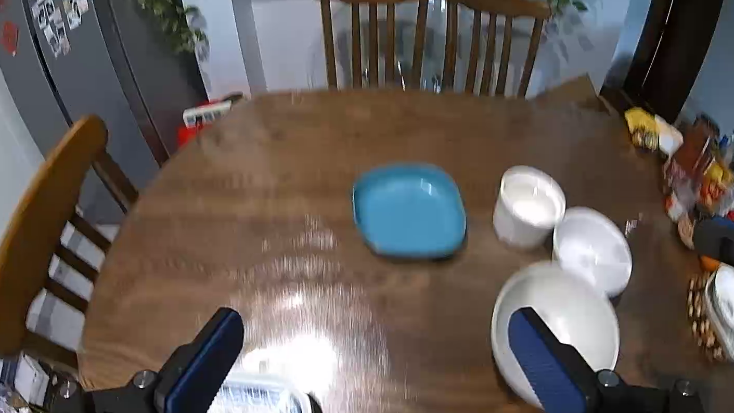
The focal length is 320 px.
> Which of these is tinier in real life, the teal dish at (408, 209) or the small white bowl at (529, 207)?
the small white bowl
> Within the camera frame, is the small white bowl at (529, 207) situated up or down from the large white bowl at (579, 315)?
up
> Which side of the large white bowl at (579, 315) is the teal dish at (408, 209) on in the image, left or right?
left
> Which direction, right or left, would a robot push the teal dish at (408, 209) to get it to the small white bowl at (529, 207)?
right
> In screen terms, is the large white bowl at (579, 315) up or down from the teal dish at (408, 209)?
down
